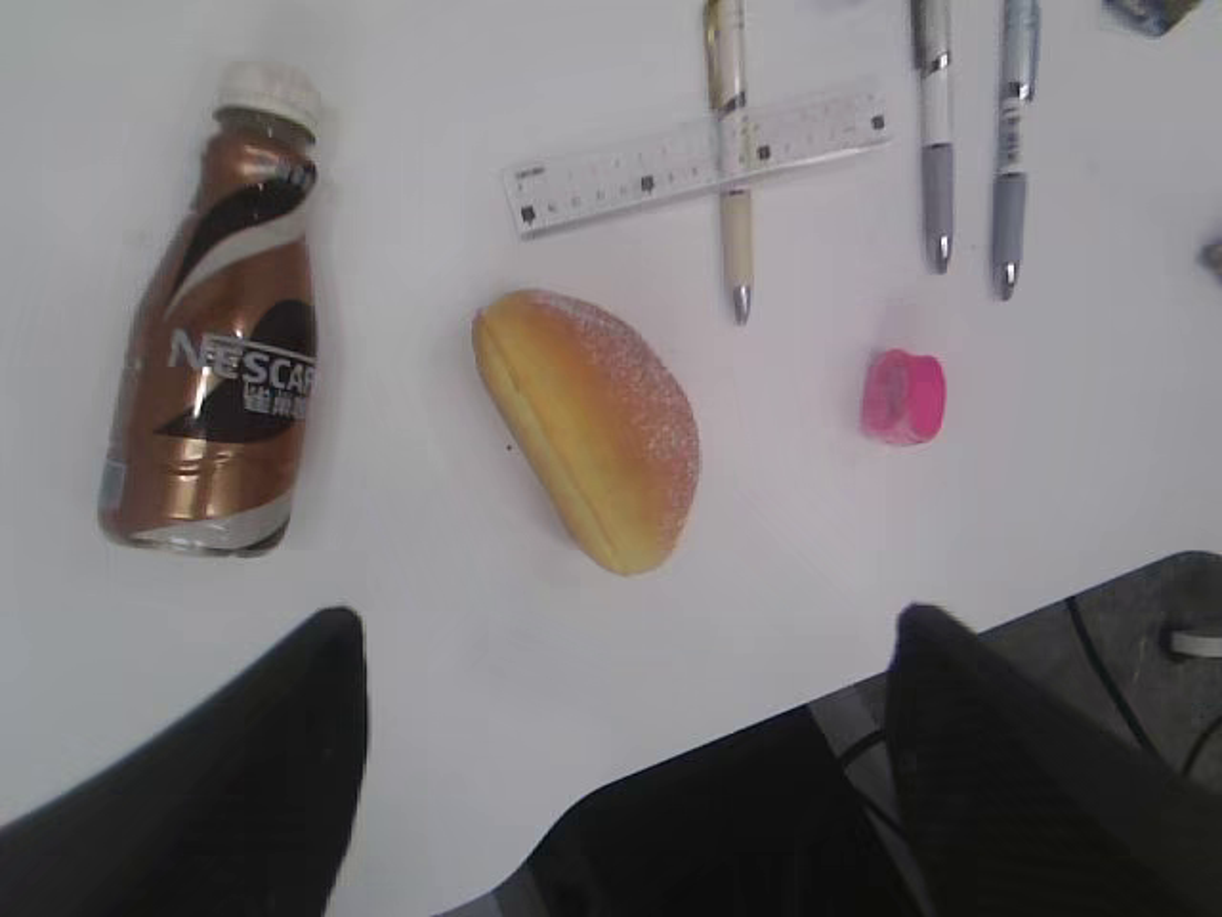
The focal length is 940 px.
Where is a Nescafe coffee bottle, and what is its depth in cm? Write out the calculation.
Pixel: (218, 371)
Opposite edges: (186, 550), (276, 65)
Span in pixels = √((276 - 186)² + (550 - 65)²) = 493 px
Real span ≈ 16.1 cm
Distance = focal length × real span / span in pixels = 940 × 16.1 / 493 = 30.7 cm
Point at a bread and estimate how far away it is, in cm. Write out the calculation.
Pixel: (596, 411)
Opposite edges: (526, 291), (675, 545)
Span in pixels = √((675 - 526)² + (545 - 291)²) = 294 px
Real span ≈ 10.7 cm
Distance = focal length × real span / span in pixels = 940 × 10.7 / 294 = 34.2 cm
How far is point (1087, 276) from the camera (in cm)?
44.0
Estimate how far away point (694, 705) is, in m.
0.403
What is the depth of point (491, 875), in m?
0.386
